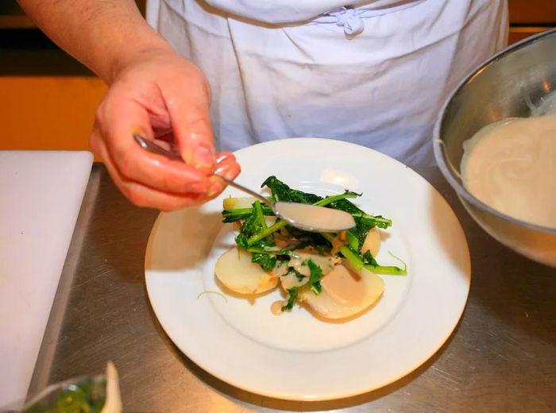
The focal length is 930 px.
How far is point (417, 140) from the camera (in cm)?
101.9
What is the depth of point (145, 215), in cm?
92.3
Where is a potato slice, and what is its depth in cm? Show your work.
Pixel: (339, 307)
Endpoints: (310, 307), (384, 287)
Size in the image = √((384 − 310)² + (307 − 287)²) = 77 px
Physical size ≈ 6.6 cm
Depth = focal length × physical size ÷ size in the image = 930 × 6.6 ÷ 77 = 79.7 cm
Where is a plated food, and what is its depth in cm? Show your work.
Pixel: (297, 331)
Endpoints: (154, 310), (469, 255)
Size in the image = √((469 − 154)² + (310 − 255)²) = 320 px
Physical size ≈ 27.7 cm
Depth = focal length × physical size ÷ size in the image = 930 × 27.7 ÷ 320 = 80.5 cm
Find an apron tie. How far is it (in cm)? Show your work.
Pixel: (349, 21)
Endpoints: (333, 11), (362, 31)
Size in the image = √((362 − 333)² + (31 − 11)²) = 35 px
Physical size ≈ 3.4 cm
Depth = focal length × physical size ÷ size in the image = 930 × 3.4 ÷ 35 = 90.3 cm
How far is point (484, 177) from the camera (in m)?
0.757
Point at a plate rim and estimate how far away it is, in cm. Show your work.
Pixel: (361, 387)
Endpoints: (178, 347), (469, 249)
Size in the image = √((469 − 178)² + (347 − 249)²) = 307 px
Physical size ≈ 24.8 cm
Depth = focal length × physical size ÷ size in the image = 930 × 24.8 ÷ 307 = 75.1 cm
